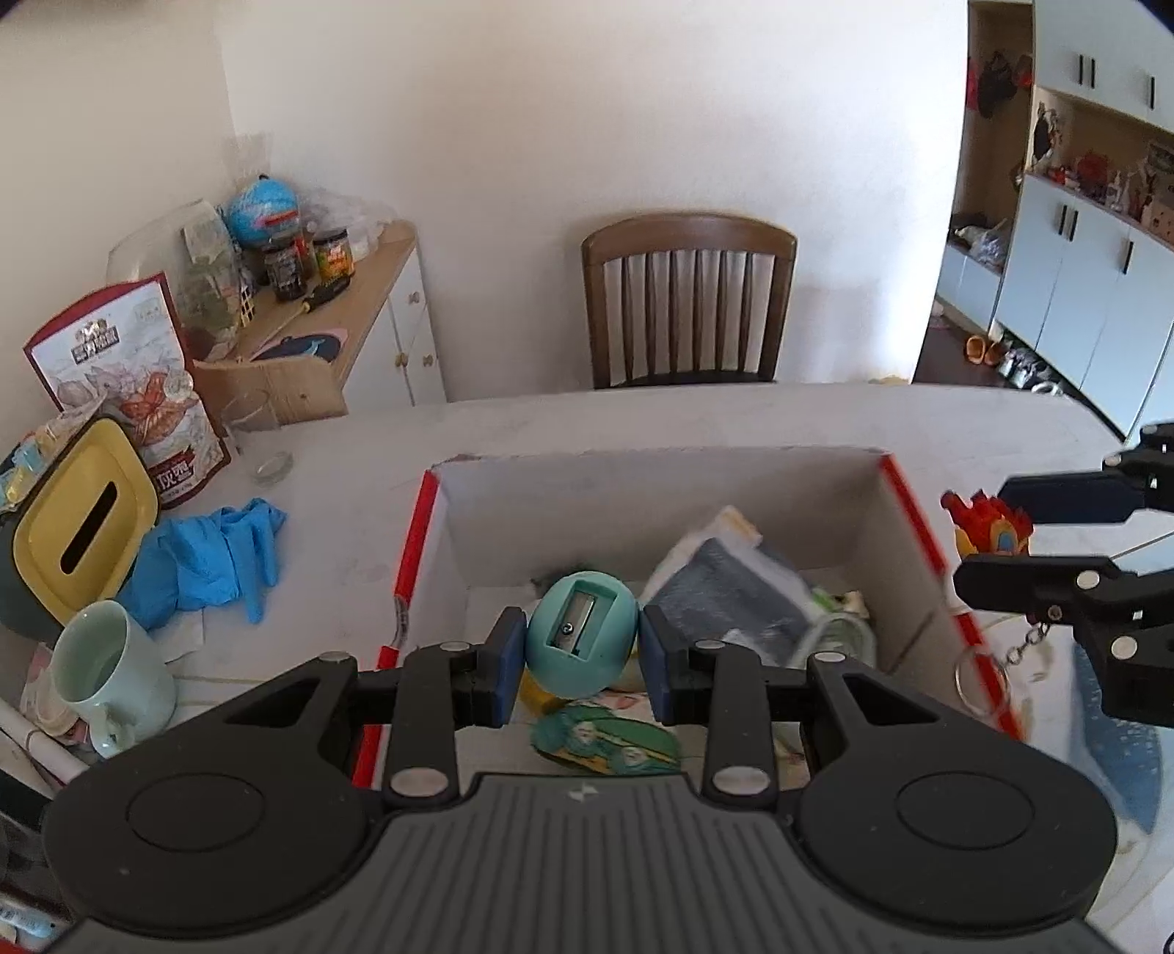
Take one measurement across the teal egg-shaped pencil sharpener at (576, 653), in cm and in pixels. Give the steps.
True size ≈ 3.7 cm
Edges: (566, 700), (594, 571)
Size in pixels = sqrt((594 - 566)^2 + (700 - 571)^2) = 132 px
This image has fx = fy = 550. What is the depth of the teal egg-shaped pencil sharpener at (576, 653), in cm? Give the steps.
Depth = focal length * true size / size in pixels = 550 * 3.7 / 132 = 15.4 cm
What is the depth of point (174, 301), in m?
0.554
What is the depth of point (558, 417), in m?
0.524
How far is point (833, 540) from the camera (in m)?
0.347
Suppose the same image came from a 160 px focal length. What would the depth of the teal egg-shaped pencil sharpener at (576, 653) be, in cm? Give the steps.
Depth = focal length * true size / size in pixels = 160 * 3.7 / 132 = 4.5 cm
